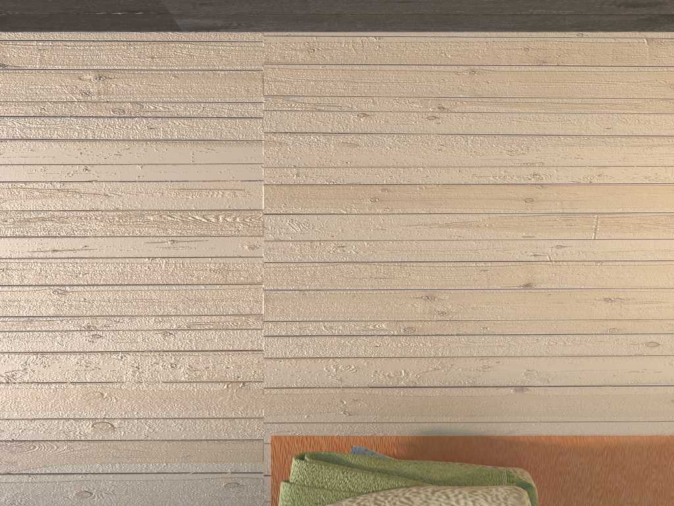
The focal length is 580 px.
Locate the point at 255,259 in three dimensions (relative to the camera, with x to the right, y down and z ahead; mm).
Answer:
(-127, 11, 910)

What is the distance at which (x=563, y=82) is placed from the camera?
911 mm

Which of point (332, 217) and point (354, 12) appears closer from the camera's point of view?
point (354, 12)

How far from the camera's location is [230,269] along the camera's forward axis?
91 cm

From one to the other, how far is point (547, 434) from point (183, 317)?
0.60m

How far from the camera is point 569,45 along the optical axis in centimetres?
91

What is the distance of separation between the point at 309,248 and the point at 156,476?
43 cm

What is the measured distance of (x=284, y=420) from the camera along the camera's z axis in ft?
2.99

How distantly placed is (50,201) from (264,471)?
21.2 inches

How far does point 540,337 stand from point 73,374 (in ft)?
2.40

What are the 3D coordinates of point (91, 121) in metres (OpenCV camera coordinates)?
(-0.38, -0.20, 0.91)

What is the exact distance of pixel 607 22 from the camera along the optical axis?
87 centimetres

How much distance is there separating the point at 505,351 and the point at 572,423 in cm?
15

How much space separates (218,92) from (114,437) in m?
0.56

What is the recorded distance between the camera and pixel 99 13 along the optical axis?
33.0 inches

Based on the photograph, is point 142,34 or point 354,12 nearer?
point 354,12

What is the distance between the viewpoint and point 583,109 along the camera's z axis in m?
0.91

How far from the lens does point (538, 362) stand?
0.91 metres

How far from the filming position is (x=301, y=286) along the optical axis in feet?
2.99

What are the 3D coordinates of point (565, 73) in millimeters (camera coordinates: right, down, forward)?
(357, -280, 911)
